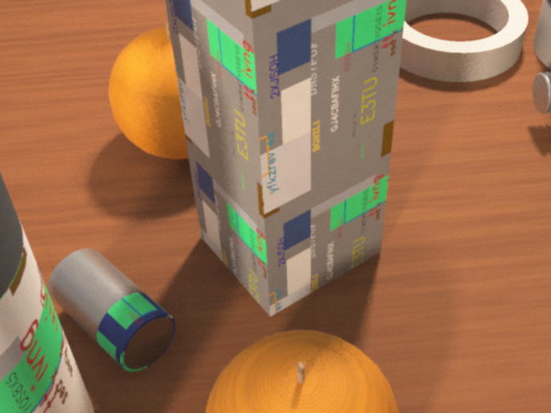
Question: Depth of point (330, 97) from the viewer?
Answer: 31.9 centimeters

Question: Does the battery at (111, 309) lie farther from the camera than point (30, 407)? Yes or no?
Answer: yes

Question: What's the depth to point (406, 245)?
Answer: 42.6 centimeters

